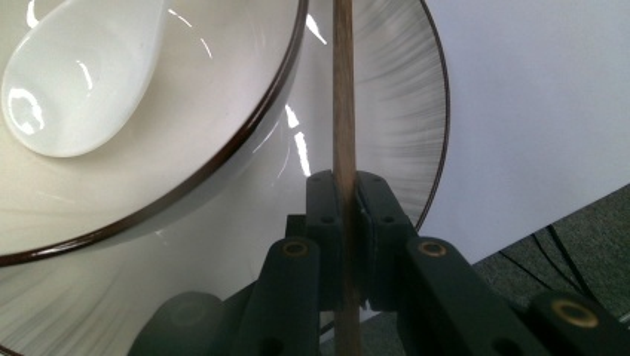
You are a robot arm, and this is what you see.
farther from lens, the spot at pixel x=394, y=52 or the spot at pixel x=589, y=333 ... The spot at pixel x=394, y=52.
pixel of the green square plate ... No green square plate in view.
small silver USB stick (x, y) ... Not visible.
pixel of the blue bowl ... Not visible.
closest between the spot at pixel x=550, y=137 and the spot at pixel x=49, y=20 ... The spot at pixel x=49, y=20.
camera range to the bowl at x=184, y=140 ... 4.6 inches.
